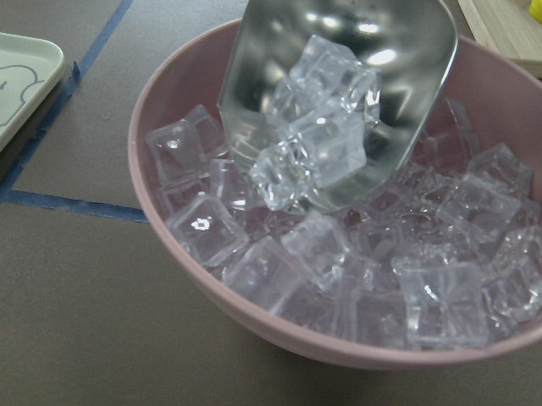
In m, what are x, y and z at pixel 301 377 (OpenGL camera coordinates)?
(0.015, -0.089, -0.202)

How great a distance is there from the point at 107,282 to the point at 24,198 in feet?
0.286

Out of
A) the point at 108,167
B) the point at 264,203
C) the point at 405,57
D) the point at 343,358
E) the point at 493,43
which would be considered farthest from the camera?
the point at 493,43

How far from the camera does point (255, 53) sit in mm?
191

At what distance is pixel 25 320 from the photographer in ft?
0.692

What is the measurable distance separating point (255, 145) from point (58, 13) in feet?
1.043

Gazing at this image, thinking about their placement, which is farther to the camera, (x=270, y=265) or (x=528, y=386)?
(x=528, y=386)

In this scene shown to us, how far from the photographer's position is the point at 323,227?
6.15 inches

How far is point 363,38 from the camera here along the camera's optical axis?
202 millimetres

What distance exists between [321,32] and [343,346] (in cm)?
15.2

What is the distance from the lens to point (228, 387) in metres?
0.198

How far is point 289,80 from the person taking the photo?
0.621 ft

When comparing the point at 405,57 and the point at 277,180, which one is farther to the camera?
the point at 405,57

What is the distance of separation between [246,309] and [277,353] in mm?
98

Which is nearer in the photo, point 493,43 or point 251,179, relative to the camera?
point 251,179

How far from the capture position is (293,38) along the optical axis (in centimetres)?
19.5

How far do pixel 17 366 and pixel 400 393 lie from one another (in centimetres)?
19.5

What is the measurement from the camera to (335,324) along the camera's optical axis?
15.1 cm

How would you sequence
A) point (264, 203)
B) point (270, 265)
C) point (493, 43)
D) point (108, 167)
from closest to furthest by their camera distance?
1. point (270, 265)
2. point (264, 203)
3. point (108, 167)
4. point (493, 43)

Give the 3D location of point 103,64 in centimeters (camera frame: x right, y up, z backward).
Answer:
(-14.4, 12.1, -33.7)

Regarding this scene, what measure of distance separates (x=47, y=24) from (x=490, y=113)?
381 millimetres

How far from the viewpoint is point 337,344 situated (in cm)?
11.8

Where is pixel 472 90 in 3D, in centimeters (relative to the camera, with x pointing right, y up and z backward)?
(11.4, 6.5, -22.3)
